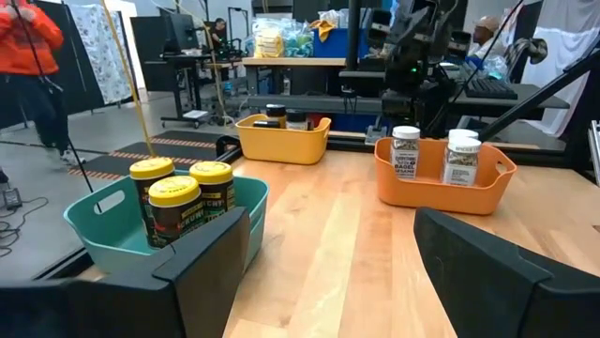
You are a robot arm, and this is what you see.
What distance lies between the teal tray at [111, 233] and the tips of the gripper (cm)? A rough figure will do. 37 cm
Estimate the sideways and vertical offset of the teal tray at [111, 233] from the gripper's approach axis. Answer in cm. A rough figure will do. left 25 cm and down 15 cm
